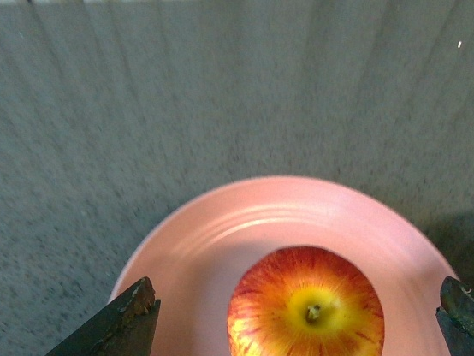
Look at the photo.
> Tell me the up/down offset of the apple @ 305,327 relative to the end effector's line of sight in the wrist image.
down by 3.8 cm
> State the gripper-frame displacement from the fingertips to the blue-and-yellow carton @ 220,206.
not in frame
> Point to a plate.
245,222
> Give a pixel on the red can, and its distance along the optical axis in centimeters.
red can not found
